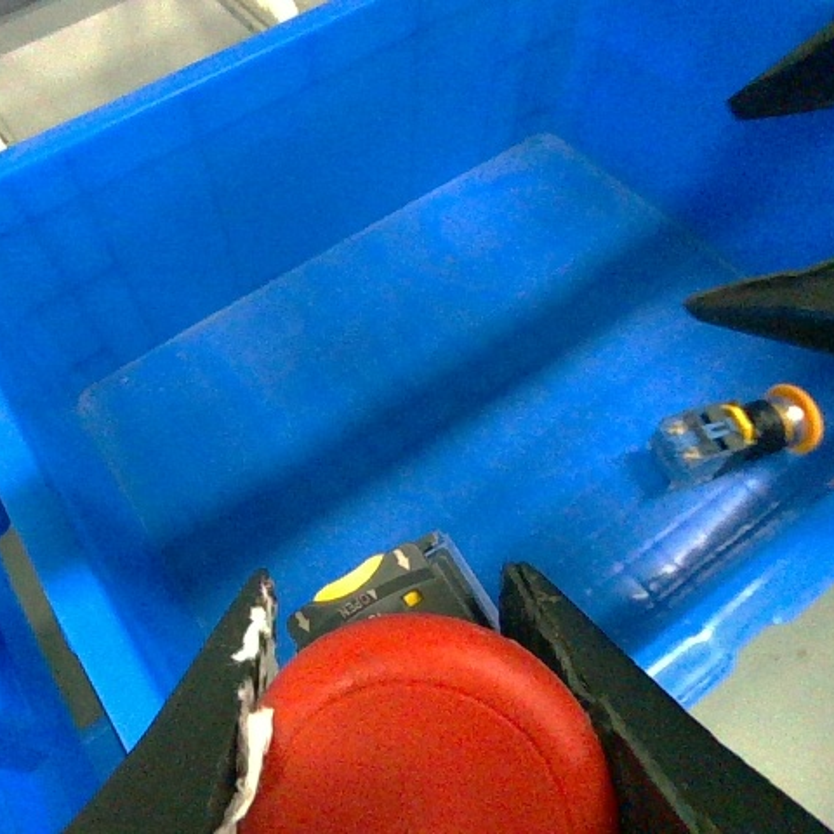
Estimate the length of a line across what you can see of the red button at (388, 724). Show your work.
Real size: about 3.1 cm
Edges: (273, 724), (589, 724)
Size in the image = 589 - 273 = 316 px
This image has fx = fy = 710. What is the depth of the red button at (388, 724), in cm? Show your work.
Depth = focal length * real size / size in the image = 710 * 3.1 / 316 = 7.0 cm
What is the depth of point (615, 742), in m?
0.067
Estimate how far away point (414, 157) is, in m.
0.455
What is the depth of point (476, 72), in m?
0.429
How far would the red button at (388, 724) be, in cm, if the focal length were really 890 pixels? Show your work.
Depth = focal length * real size / size in the image = 890 * 3.1 / 316 = 8.7 cm
